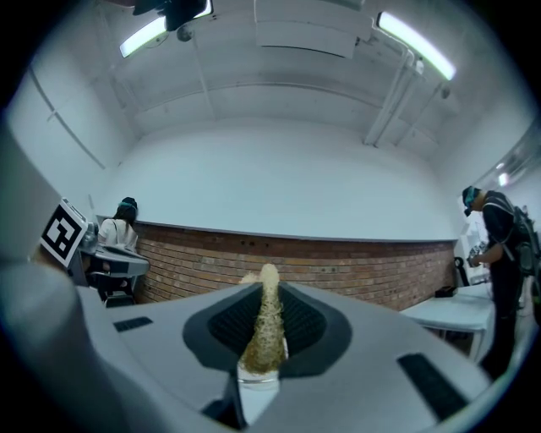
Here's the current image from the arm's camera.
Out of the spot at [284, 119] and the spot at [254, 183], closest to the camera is the spot at [254, 183].
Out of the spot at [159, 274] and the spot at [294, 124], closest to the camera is the spot at [159, 274].
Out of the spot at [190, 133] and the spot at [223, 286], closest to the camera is the spot at [223, 286].
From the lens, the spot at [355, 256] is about 0.94 m away.
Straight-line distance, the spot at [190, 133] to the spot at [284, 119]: 1.31 m.
